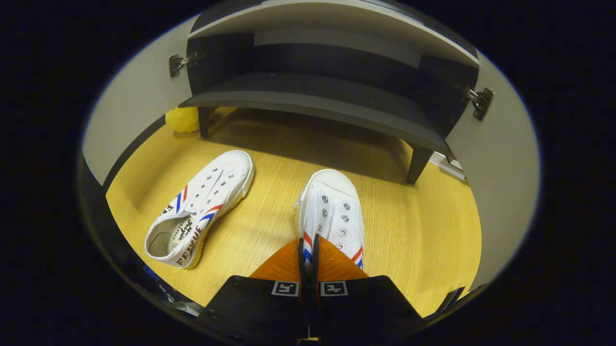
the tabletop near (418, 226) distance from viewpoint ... 19.3 centimeters
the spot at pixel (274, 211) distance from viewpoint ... 19.2 centimeters
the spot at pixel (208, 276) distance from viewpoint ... 11.6 centimeters
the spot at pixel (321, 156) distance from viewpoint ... 26.6 centimeters
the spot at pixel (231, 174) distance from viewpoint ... 18.5 centimeters
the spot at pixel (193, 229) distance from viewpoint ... 11.9 centimeters
